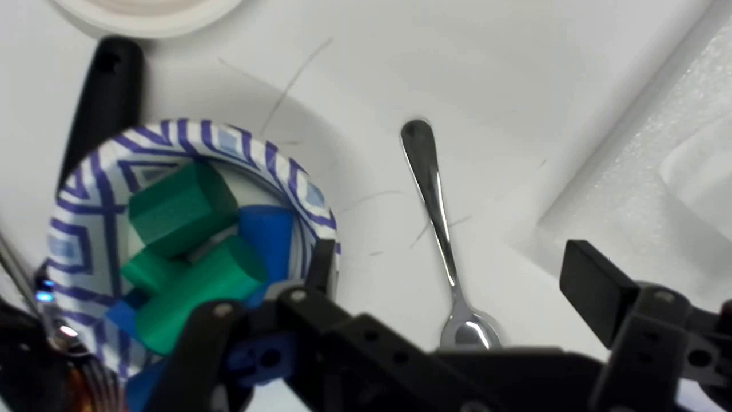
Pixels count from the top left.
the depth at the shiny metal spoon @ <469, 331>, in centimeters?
About 26.1 cm from the camera.
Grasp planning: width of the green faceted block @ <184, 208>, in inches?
The green faceted block @ <184, 208>: about 2.0 in.
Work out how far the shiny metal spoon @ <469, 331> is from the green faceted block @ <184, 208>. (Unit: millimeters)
Looks like 180 mm.
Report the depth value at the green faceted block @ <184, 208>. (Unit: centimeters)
21.1 cm or so.
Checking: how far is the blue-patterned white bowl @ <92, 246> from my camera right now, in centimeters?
That's 22.9 cm.
